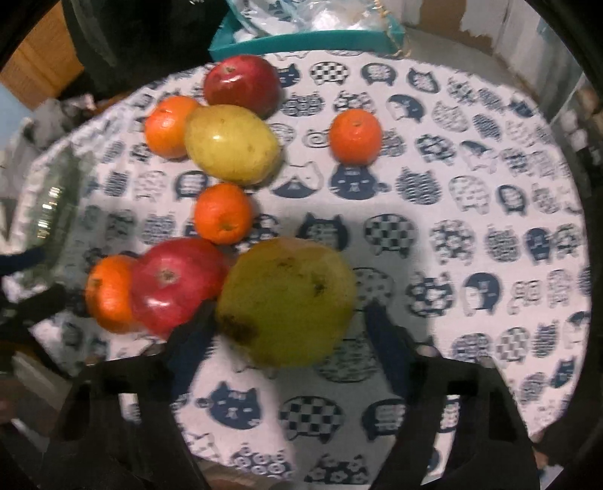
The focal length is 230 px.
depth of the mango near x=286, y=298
Its depth is about 3.7 in.

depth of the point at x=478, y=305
Its depth is about 5.1 in.

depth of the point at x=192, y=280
Its depth is about 4.5 in.

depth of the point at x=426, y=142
Its depth is about 6.8 in.

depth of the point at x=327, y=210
Its depth is about 6.8 in.

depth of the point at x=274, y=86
Its depth is about 6.8 in.

